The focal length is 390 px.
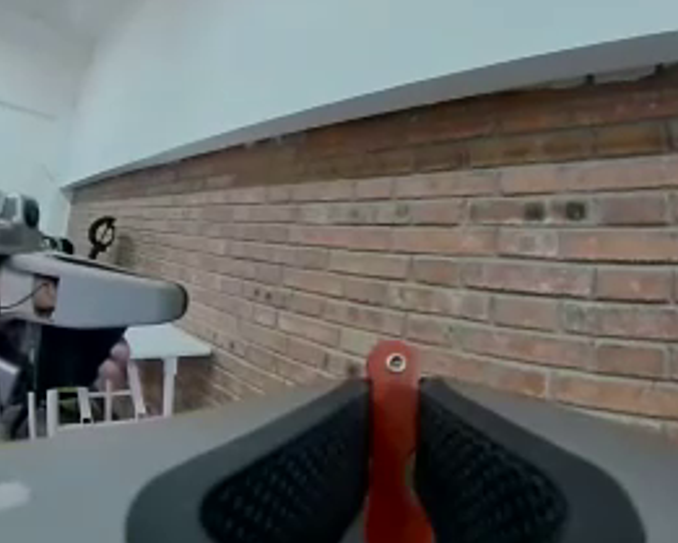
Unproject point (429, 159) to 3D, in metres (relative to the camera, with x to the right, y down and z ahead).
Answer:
(0.182, -0.223, 0.746)

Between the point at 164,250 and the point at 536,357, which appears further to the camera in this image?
the point at 164,250

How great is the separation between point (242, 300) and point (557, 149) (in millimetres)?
952

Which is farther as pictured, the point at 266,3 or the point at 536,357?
the point at 266,3

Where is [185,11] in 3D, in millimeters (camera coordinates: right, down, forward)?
(-755, -1156, 1518)

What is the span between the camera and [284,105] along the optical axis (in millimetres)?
886

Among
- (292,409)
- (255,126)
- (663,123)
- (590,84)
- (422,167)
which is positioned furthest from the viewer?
(255,126)

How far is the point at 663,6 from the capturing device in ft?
1.060

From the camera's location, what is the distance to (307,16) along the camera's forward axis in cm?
85.1

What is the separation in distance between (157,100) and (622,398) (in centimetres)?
190.5

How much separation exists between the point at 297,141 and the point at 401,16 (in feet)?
1.618

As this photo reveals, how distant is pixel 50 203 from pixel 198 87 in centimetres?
337.2

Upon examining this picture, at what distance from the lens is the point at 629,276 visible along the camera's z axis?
48.9cm

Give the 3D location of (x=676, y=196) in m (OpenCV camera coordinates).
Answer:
(0.487, -0.088, 0.435)

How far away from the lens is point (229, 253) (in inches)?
49.86

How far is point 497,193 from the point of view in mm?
643

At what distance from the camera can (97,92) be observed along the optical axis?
2779 mm

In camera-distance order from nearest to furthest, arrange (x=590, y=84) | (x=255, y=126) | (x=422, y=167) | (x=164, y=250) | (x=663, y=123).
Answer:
1. (x=663, y=123)
2. (x=590, y=84)
3. (x=422, y=167)
4. (x=255, y=126)
5. (x=164, y=250)

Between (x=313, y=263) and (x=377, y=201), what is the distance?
0.806ft

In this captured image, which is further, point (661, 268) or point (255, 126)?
point (255, 126)

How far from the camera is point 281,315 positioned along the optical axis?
1.057 metres

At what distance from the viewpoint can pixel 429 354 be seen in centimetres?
73.8

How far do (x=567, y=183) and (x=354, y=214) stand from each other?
1.555ft
